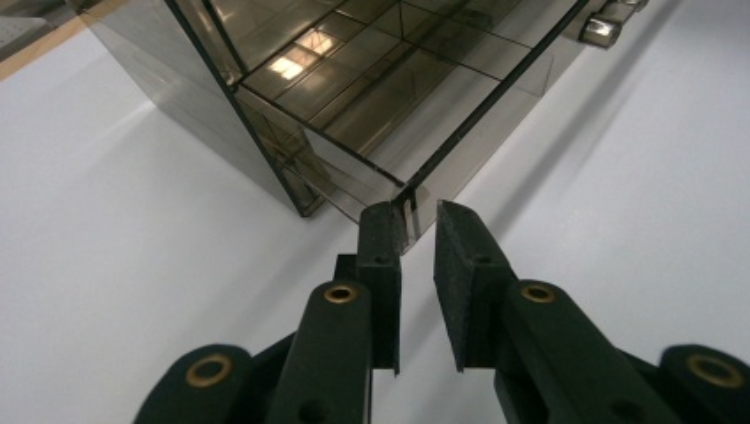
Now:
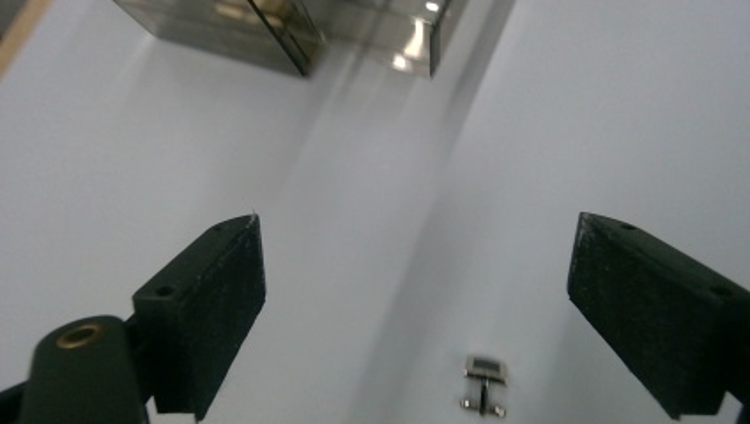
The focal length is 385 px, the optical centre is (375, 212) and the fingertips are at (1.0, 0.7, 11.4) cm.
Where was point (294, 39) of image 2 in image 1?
[299, 176]
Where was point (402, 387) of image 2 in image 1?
out of view
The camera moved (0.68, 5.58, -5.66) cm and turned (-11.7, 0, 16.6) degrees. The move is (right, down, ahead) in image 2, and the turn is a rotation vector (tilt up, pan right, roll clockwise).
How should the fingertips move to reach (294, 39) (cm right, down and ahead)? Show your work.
Same point in image 1: (299, 176)
Lens distortion: small
Without the rotation = (299, 176) rotated by (11.7, 0, -16.6) degrees = (277, 120)
Disparity in y = 120 − 39 = 81 px
Pixels from centre = 120 − 212 = -92 px
Depth = (focal length × move down − pixels from centre × move ahead) ÷ disparity = (385 × 5.58 − (-92) × (-5.66)) ÷ 81 = (2148.3 − 520.72) ÷ 81 = 1627.58 ÷ 81 = 20.1 cm
Right of the camera = (x − centre x) × depth ÷ focal length = (294 − 375) × 20.1 ÷ 385 = -4.2 cm
Down from the camera = (y − centre y) × depth ÷ focal length = (39 − 212) × 20.1 ÷ 385 = -9.0 cm
Offset = (right, down, depth) − fingertips = (-4.2, -9.0, 20.1) − (1.0, 0.7, 11.4) = (-5.2, -9.7, 8.7) cm
Is that point where the fingertips would close? no
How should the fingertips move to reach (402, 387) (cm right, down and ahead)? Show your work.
Same point in image 1: out of view, so can't triangulate
Depth by eye ≈ 16.6 cm
Right of the camera = (x − centre x) × depth ÷ focal length = (402 − 375) × 16.6 ÷ 385 = 1.2 cm
Down from the camera = (y − centre y) × depth ÷ focal length = (387 − 212) × 16.6 ÷ 385 = 7.5 cm
Offset = (right, down, depth) − fingertips = (1.2, 7.5, 16.6) − (1.0, 0.7, 11.4) = (0.2, 6.8, 5.2) cm
Is that point where the fingertips would close? no
